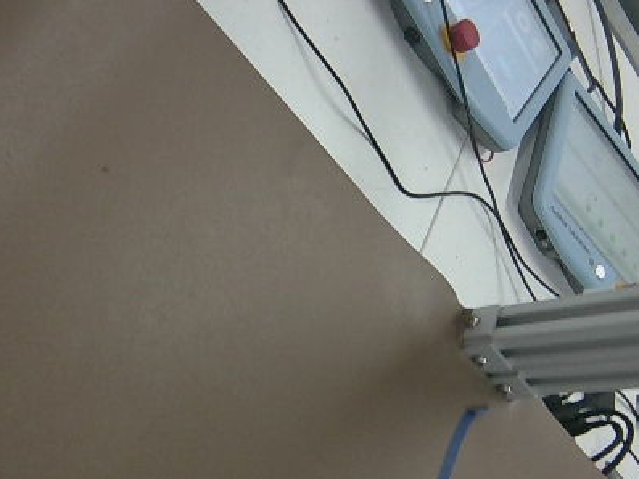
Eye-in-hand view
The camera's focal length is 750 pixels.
Query: Give me the range from the camera to point (100,24).
A: 13.5 inches
B: 29.2 inches
C: 63.2 inches
D: 6.2 inches
Result: A: 13.5 inches
Query: Find the depth of point (31,282).
A: 8.1 inches
B: 16.4 inches
C: 23.3 inches
D: 11.5 inches
Result: D: 11.5 inches
Query: How far back from the lens is point (108,49)?
A: 13.5 inches
B: 7.4 inches
Result: A: 13.5 inches
Query: Please report the distance between the lens and point (15,134).
A: 11.8 inches
B: 56.6 inches
C: 25.9 inches
D: 123.7 inches
Result: A: 11.8 inches
